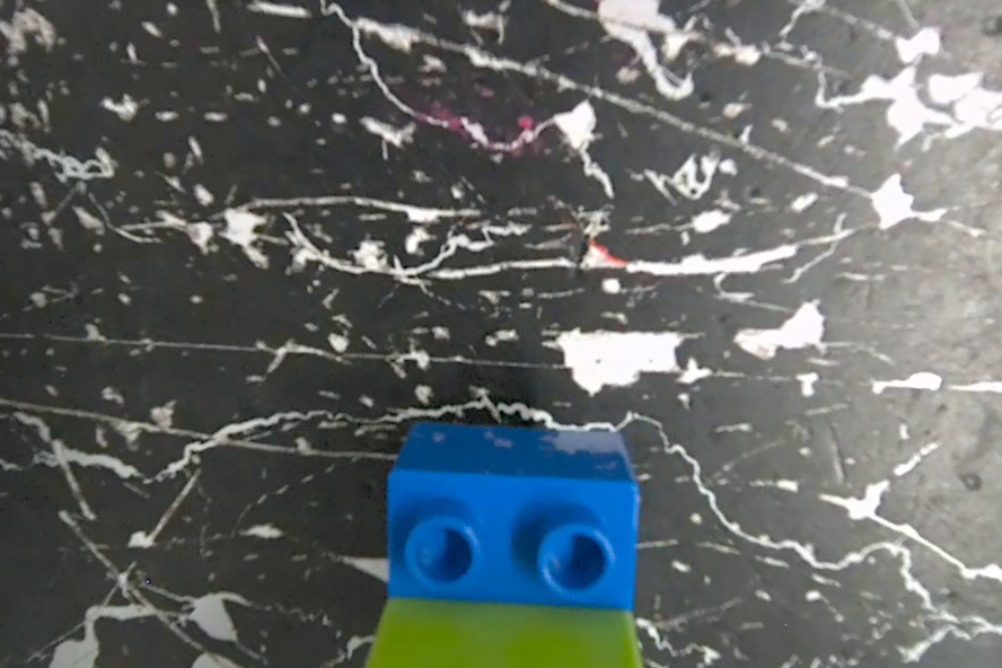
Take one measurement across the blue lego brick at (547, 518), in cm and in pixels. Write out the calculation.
Actual span ~ 3.2 cm
Endpoints: (388, 512), (637, 522)
Span in pixels = sqrt((637 - 388)**2 + (522 - 512)**2) = 249 px
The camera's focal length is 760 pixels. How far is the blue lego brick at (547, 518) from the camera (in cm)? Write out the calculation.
Distance from the camera = focal length * actual span / span in pixels = 760 * 3.2 / 249 = 9.8 cm
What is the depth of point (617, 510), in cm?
9.7
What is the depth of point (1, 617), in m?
0.144
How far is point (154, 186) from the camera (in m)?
0.127
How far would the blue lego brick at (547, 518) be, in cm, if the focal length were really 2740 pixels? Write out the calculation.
Distance from the camera = focal length * actual span / span in pixels = 2740 * 3.2 / 249 = 35.2 cm
